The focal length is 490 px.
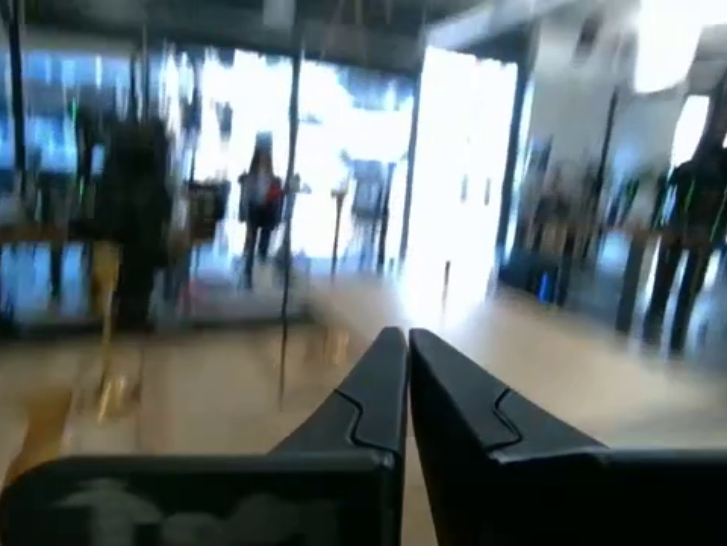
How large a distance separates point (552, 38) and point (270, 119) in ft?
7.327

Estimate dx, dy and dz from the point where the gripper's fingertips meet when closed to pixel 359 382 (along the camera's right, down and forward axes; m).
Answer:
(-0.013, 0.000, -0.031)

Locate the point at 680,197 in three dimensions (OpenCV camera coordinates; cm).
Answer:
(218.1, -51.5, 331.8)

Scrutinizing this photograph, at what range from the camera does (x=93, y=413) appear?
0.494m

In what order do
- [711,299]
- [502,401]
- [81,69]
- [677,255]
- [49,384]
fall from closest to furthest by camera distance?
[502,401], [49,384], [81,69], [677,255], [711,299]

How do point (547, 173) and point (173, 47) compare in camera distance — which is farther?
point (547, 173)

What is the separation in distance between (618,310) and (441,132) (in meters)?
1.869

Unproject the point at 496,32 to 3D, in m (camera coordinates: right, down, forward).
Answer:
(1.025, -1.855, 3.749)

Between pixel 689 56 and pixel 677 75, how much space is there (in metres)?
0.136

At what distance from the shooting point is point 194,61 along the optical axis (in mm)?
3326

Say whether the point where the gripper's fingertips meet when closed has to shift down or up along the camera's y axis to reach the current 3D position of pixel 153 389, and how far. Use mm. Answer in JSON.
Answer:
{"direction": "down", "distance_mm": 114}

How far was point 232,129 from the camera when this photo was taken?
3505mm

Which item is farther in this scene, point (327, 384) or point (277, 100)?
point (277, 100)

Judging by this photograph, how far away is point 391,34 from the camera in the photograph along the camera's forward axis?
11.959 ft

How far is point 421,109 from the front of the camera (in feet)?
12.649

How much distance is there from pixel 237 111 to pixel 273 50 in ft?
1.636

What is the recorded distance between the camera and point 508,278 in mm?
3713

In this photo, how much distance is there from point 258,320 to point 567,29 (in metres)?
3.868

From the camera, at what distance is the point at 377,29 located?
3.616m

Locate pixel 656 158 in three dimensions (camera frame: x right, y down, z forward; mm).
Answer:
(2196, -857, 3618)

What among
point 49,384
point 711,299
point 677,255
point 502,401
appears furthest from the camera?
point 711,299

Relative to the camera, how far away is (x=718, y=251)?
3.456 metres

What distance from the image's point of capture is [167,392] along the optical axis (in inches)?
22.00

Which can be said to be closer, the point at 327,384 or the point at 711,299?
the point at 327,384

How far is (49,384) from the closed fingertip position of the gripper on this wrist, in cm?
58.7

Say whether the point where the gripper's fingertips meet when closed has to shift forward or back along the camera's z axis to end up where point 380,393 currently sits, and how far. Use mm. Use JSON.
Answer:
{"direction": "back", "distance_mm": 35}

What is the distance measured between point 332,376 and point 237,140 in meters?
3.212
